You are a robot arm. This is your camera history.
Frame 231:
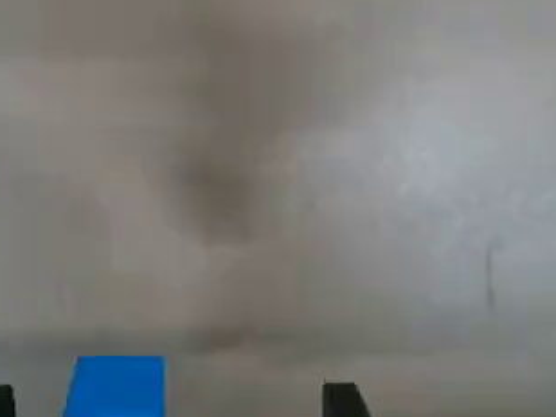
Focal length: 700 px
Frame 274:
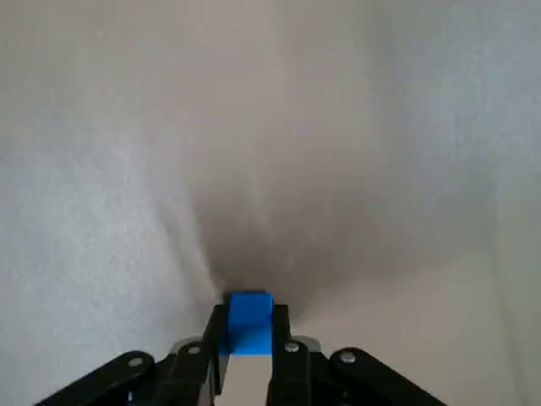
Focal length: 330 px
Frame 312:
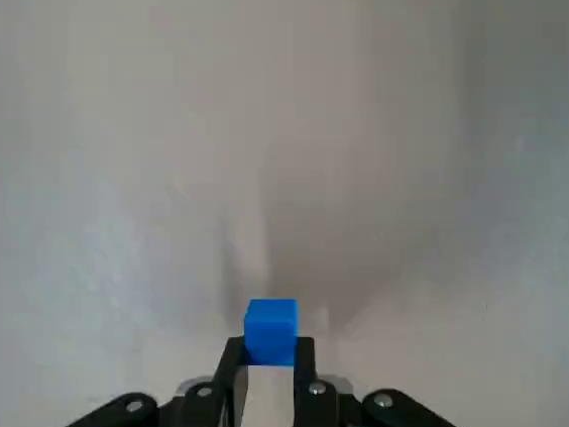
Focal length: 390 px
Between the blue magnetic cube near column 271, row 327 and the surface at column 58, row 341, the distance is 12.0 centimetres.
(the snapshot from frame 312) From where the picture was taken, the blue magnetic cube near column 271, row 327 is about 14.2 centimetres away.
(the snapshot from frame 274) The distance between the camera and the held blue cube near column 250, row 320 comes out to 13.5 centimetres.
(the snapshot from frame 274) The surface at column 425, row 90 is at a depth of 13.7 centimetres.
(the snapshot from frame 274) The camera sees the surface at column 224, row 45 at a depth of 13.0 centimetres.
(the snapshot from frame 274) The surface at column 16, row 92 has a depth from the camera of 13.2 centimetres.
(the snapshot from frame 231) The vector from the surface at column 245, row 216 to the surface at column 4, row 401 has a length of 7.6 centimetres.
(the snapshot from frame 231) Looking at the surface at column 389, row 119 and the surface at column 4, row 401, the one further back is the surface at column 389, row 119.
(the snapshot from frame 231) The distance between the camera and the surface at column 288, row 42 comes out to 16.6 centimetres.
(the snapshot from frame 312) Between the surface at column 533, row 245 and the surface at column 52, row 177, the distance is 22.7 centimetres.
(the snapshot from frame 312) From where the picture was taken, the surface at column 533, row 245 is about 17.9 centimetres away.
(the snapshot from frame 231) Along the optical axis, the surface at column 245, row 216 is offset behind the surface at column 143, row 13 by 2.6 centimetres.
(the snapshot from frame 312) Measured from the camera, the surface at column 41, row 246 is 18.8 centimetres away.
